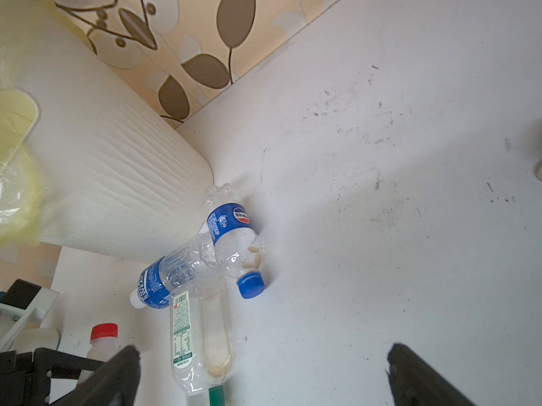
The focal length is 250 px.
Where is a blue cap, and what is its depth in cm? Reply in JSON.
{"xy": [250, 283], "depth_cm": 29.4}
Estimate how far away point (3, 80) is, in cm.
21.6
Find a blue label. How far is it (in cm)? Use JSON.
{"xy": [230, 217], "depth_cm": 32.8}
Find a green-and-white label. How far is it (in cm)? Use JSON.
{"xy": [180, 312], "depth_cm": 30.6}
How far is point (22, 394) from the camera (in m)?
0.245
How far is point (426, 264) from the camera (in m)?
0.238
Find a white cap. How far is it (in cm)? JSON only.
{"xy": [135, 301], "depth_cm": 38.7}
